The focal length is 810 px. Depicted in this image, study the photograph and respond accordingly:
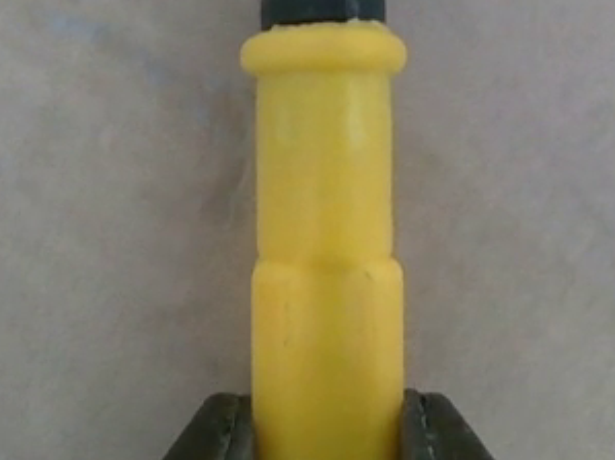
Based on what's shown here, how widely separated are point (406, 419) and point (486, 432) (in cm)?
2.3

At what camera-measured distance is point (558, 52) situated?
0.105 metres

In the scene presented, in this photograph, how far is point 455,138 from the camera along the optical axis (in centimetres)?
10.3

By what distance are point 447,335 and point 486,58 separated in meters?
0.036

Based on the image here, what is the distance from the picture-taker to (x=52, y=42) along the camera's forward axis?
0.314ft

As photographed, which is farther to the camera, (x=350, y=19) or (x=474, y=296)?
(x=474, y=296)

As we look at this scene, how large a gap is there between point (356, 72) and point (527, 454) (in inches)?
2.22

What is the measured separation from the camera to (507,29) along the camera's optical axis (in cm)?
10.4

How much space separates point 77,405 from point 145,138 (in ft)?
0.108

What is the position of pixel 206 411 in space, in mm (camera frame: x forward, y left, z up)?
(89, 11, -19)

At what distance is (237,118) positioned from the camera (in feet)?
0.326

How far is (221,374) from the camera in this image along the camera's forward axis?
101 millimetres

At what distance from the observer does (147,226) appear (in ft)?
0.323

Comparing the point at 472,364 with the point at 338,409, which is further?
the point at 472,364

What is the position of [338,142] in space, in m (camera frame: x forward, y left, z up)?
(0.084, -0.003, 0.009)

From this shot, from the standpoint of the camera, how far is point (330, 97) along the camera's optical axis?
0.274 ft

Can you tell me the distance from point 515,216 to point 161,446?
0.053 metres

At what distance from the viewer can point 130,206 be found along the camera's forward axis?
9.8 cm

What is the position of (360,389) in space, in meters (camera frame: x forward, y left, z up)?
(0.084, -0.006, -0.016)
